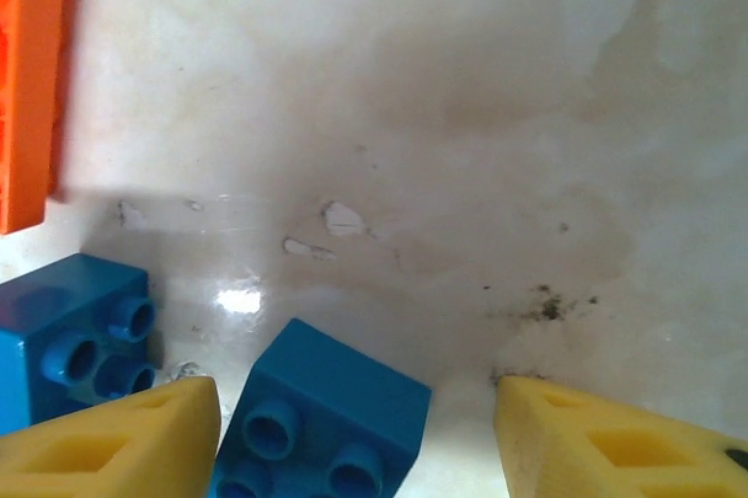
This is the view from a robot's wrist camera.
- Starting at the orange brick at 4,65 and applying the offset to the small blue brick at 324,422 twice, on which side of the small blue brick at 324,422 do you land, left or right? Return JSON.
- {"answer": "right"}
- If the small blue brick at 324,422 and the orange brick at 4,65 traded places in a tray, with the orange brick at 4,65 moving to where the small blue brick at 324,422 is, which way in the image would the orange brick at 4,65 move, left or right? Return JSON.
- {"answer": "right"}
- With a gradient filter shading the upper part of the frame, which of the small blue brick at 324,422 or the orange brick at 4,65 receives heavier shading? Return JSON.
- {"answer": "the orange brick"}
